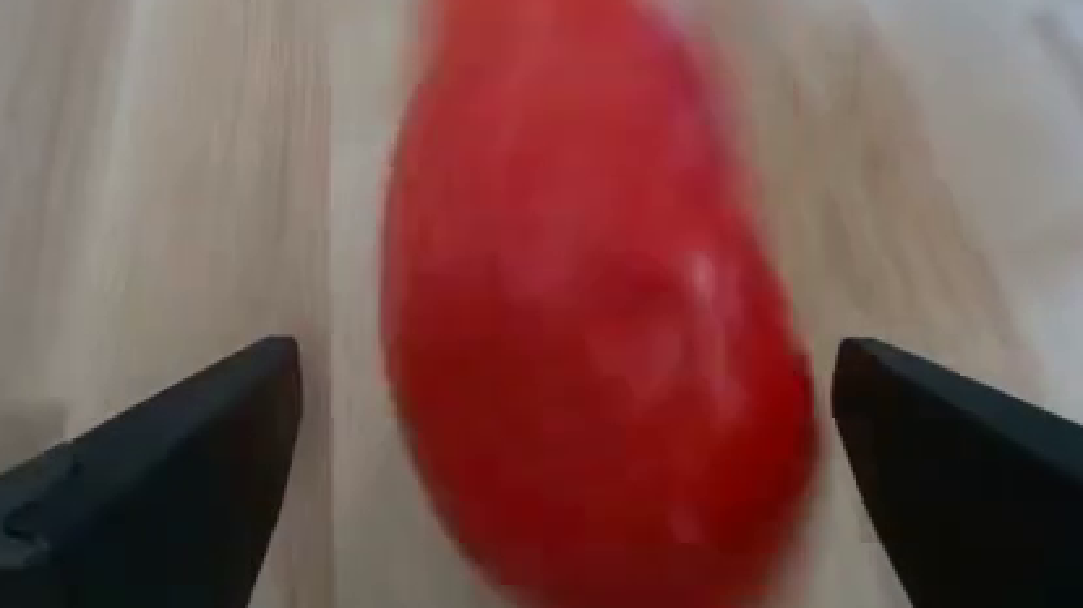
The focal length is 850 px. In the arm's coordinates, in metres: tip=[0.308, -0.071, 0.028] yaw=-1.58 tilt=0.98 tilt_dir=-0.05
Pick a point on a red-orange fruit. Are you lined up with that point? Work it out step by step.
Red-orange fruit: pixel (593, 272)
Where the gripper would land if it went straight down: (584, 375)
Gap right in the image: about 0.001 m
Gap up in the image: about 0.010 m
Image right, in the arm's axes = (cos(yaw), sin(yaw)) = (cos(-1.58), sin(-1.58)) = (-0.009, -1.000)
Image up, in the arm's axes = (-sin(yaw), cos(yaw)) = (1.000, -0.009)
Move = gap right * image right + gap up * image up = 0.001 * (-0.009, -1.000) + 0.010 * (1.000, -0.009) = (0.010, -0.001) m
New position = tip + move = (0.308, -0.071) + (0.010, -0.001) = (0.318, -0.072) m
Length of the move = sqrt(0.010^2 + (-0.001)^2) = 0.010 m
Lined up (within 0.02 m)? 0.010 < 0.02, so yes
